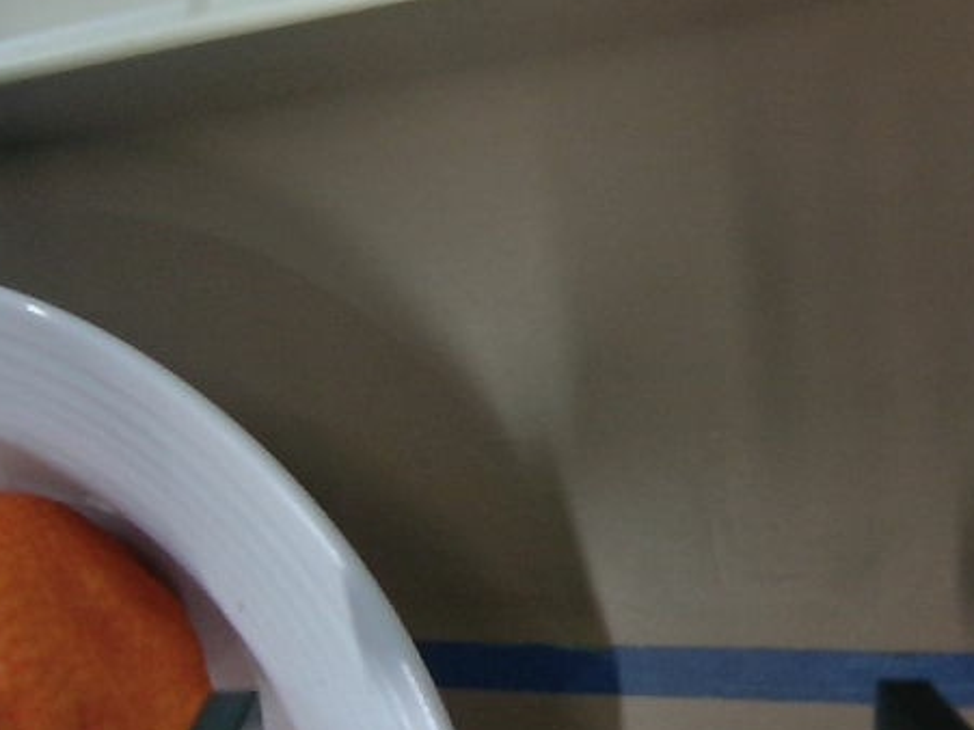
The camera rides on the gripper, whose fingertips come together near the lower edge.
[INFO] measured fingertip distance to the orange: 8.8 cm
